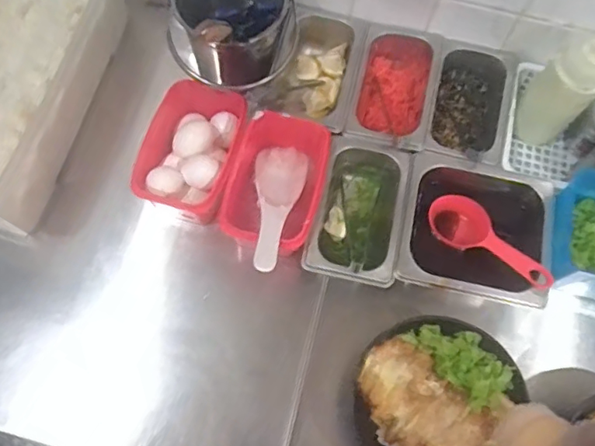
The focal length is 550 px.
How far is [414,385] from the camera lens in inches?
22.50

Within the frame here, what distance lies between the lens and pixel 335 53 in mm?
751

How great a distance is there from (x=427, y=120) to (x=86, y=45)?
42.4 cm

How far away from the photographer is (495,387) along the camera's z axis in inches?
22.73

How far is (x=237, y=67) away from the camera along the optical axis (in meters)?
0.728

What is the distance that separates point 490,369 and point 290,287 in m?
0.246

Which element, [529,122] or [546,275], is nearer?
[546,275]

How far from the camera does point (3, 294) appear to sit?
2.212ft

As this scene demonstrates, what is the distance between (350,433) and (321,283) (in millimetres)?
178

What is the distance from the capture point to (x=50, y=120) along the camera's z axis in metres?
0.619

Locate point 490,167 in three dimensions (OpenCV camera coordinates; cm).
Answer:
(23.4, -6.7, 66.9)

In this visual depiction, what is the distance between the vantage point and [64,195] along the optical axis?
0.725 meters

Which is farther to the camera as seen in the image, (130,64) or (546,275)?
(130,64)

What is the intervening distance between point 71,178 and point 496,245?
54.6 centimetres

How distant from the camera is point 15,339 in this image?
0.648m

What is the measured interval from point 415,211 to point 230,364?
284 mm

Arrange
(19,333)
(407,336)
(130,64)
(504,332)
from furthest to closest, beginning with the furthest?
(130,64)
(504,332)
(19,333)
(407,336)

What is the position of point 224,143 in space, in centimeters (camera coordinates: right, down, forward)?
(-9.0, -9.8, 67.8)

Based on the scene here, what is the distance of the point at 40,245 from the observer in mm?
704

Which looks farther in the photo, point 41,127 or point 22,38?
point 22,38

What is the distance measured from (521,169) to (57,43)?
60.5 centimetres

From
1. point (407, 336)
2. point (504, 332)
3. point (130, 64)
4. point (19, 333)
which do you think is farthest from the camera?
point (130, 64)

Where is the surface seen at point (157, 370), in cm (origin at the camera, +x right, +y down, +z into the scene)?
(-16.6, 17.5, 65.3)
